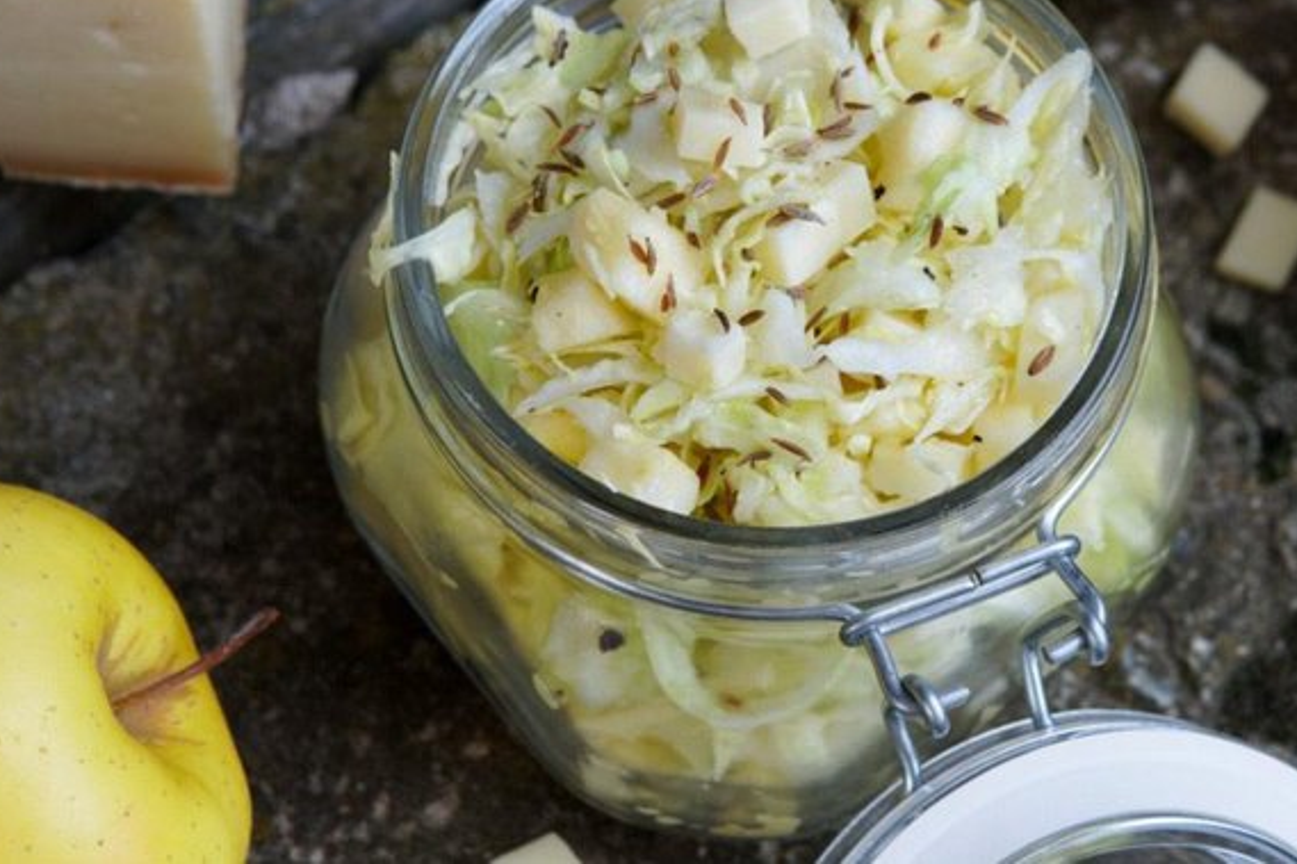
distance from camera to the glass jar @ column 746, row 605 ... 0.452 meters
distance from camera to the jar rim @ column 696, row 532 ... 0.437 meters
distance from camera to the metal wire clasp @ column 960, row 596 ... 0.451 meters
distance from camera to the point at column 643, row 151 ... 0.459 meters
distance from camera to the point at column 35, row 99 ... 0.536 meters
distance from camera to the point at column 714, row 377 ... 0.444 meters
